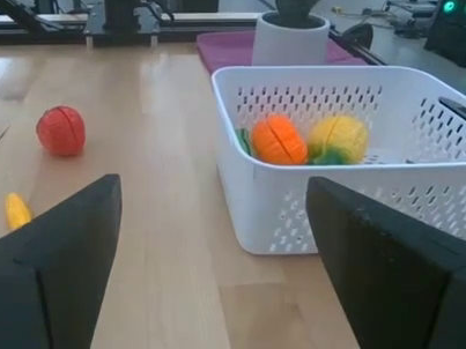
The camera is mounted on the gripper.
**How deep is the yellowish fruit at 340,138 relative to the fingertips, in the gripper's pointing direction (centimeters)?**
20.2 centimeters

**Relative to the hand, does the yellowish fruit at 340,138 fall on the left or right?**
right

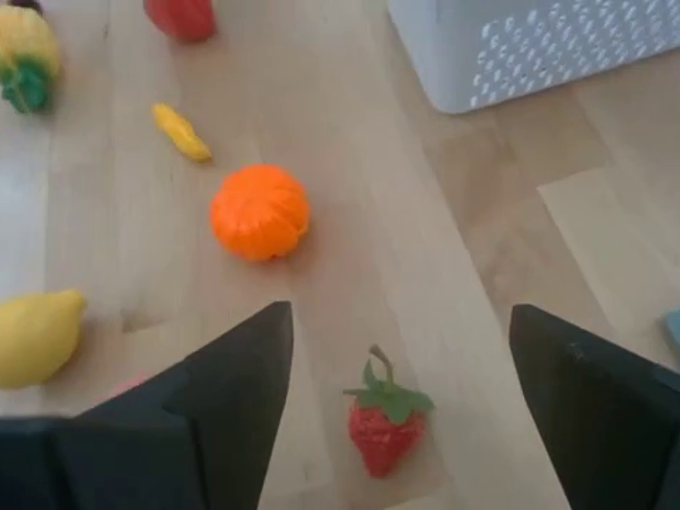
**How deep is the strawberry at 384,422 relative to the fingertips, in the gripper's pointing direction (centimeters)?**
5.3 centimeters

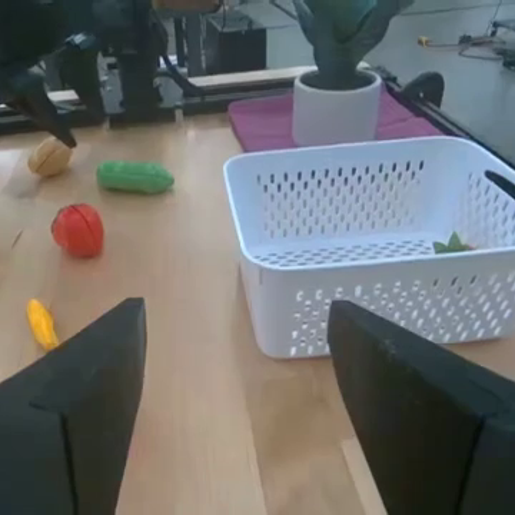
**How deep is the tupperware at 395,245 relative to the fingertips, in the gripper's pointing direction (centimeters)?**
27.9 centimeters

